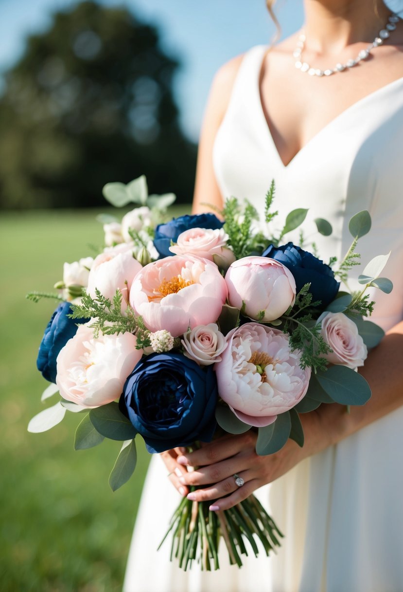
Q: How far does the point at (328, 434) lie from the point of view of this shot (cm)?
A: 92.5cm
Q: More than 55cm between the camera and the silver bead necklace? Reply YES or NO.
A: YES
Q: Next: depth of the point at (391, 404) minus depth of the navy rose near (171, 400). In cm, please.
A: 17.6cm
Q: Estimate the camera's range to the pink peony near (260, 373). In cm, please.
A: 78.3cm
Q: Is the bridal bouquet less than 100cm out from the lens? Reply YES or NO.
A: YES
